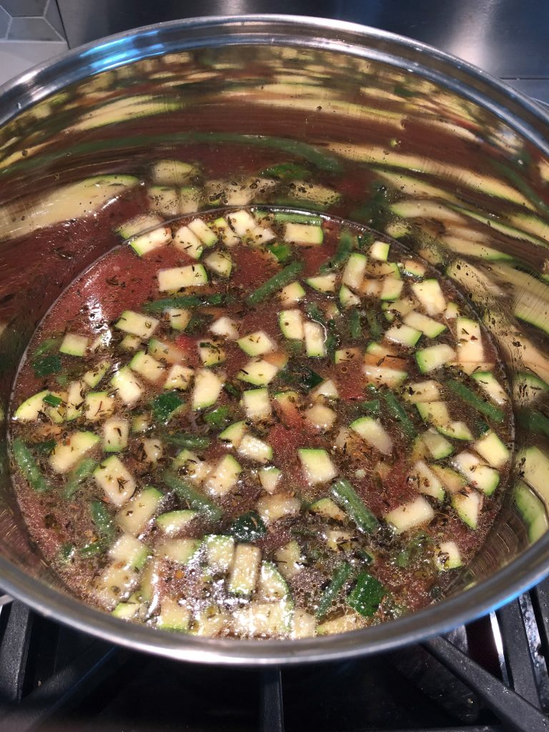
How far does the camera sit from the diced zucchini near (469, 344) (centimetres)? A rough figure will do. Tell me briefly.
Roughly 45 centimeters.
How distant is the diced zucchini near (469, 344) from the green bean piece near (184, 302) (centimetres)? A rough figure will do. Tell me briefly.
Estimated: 16 centimeters.
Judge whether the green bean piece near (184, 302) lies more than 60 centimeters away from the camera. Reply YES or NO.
NO
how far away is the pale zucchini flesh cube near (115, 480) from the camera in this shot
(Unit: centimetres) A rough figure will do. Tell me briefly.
39 centimeters.
